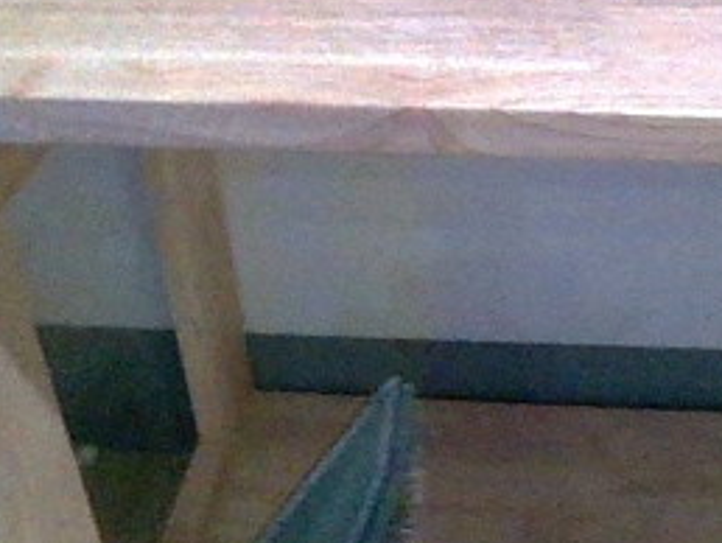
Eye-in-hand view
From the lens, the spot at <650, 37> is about 0.33 m away.
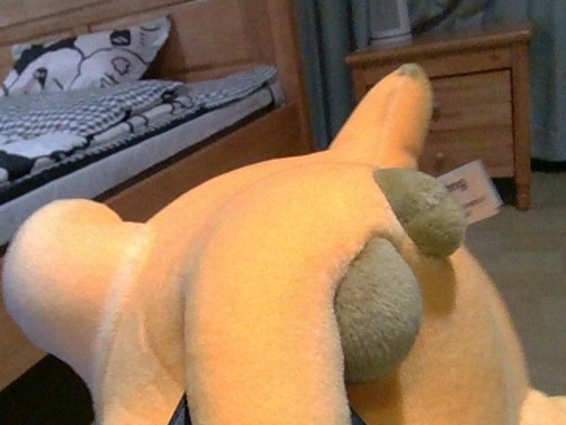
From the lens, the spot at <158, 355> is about 0.11 m away.
